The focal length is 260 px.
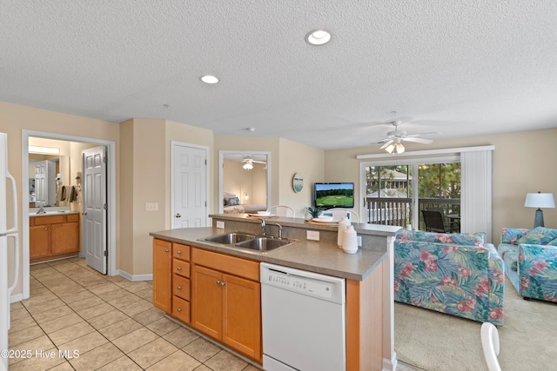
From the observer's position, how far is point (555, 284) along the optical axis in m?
2.92

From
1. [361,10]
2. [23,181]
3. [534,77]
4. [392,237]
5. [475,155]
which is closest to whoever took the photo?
[361,10]

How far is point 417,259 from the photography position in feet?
9.33

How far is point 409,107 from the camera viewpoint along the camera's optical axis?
3334 mm

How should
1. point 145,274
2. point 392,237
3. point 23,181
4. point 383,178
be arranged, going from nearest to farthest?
point 392,237 < point 23,181 < point 145,274 < point 383,178

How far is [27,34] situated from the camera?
1.75m

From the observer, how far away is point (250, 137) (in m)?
5.28

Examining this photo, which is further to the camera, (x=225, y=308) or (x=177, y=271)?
(x=177, y=271)

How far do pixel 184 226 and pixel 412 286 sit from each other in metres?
3.35

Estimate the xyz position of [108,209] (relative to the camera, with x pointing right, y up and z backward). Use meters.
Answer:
(-2.64, -0.38, -4.03)

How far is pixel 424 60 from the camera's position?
2.12m

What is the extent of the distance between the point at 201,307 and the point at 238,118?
262 cm

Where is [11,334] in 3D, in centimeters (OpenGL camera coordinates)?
(-249, -140, -243)

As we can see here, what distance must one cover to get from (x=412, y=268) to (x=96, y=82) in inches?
150

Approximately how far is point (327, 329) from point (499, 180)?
17.5 ft

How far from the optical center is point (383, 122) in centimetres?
413

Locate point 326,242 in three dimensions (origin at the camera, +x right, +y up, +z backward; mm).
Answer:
(439, -522, -2363)

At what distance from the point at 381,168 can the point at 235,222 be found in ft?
15.7

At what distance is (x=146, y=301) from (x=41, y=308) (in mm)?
1121

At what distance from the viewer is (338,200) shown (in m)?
6.69

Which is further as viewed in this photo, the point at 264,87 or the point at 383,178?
the point at 383,178

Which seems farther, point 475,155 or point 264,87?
point 475,155

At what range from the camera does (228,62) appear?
2168 millimetres
